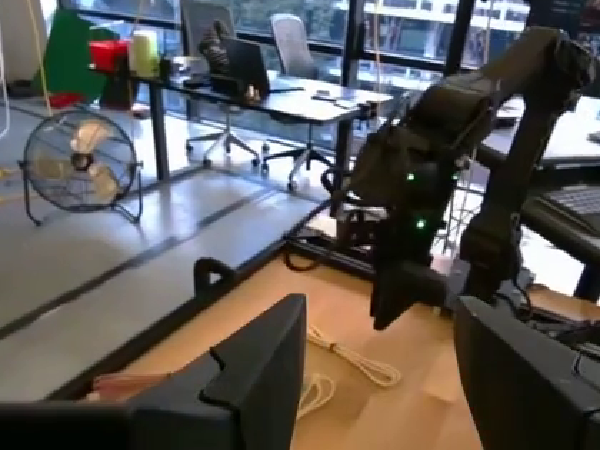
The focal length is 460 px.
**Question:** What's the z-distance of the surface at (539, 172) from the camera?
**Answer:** 1.083 m

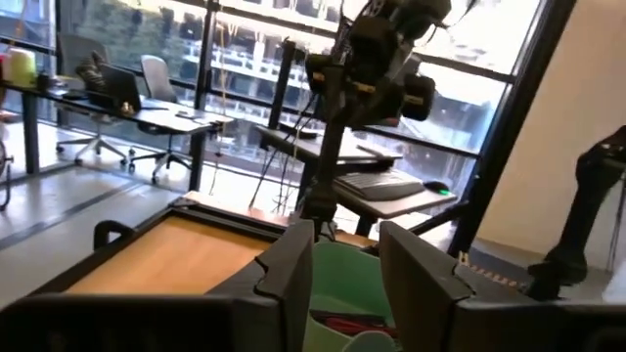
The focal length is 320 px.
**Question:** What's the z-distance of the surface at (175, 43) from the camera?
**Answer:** 3.392 m

